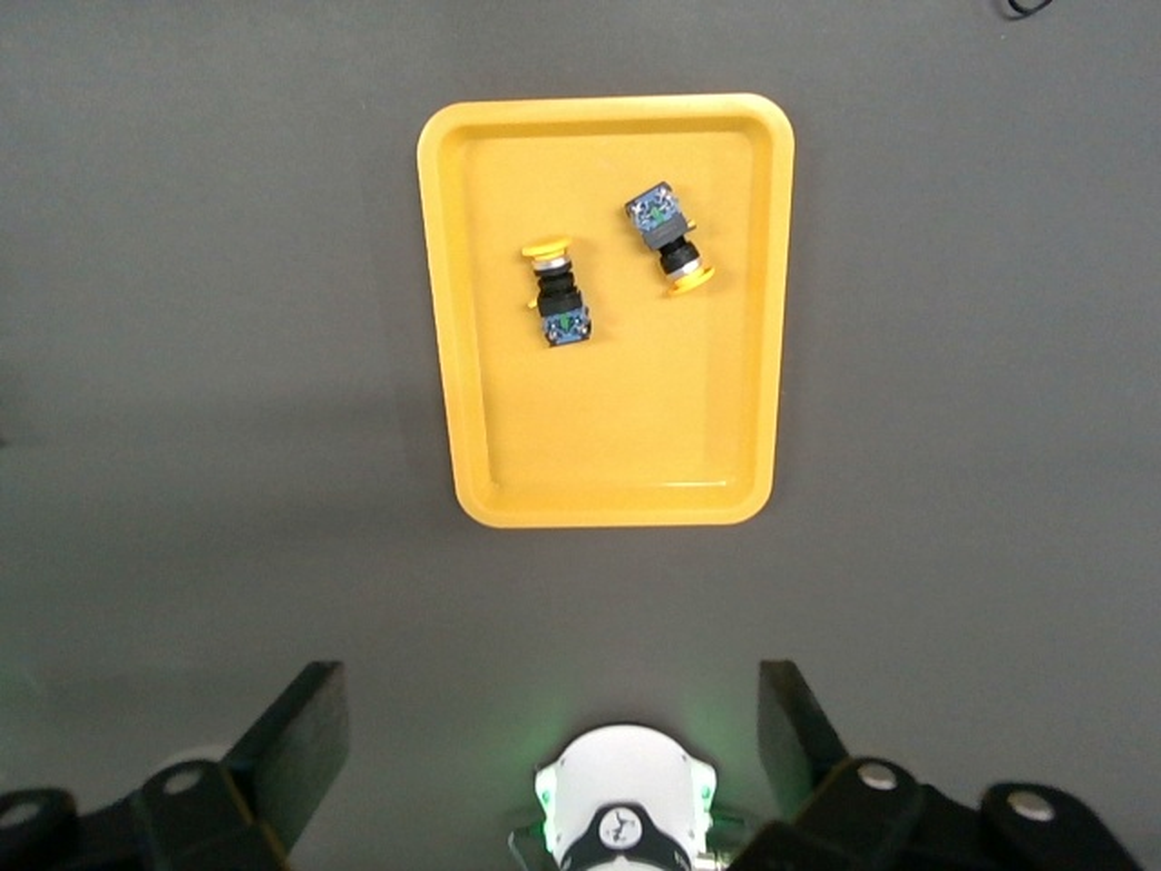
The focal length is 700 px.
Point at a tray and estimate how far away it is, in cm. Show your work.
Position in the image: (599, 438)
Opposite edges: (605, 98), (611, 524)
Apparent size = sqrt((611 - 605)^2 + (524 - 98)^2) = 426 px
Real size: about 33.7 cm
Distance from the camera = focal length * real size / apparent size = 700 * 33.7 / 426 = 55.4 cm
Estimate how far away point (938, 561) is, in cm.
64.1
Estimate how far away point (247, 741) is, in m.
0.119
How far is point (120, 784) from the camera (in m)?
0.780
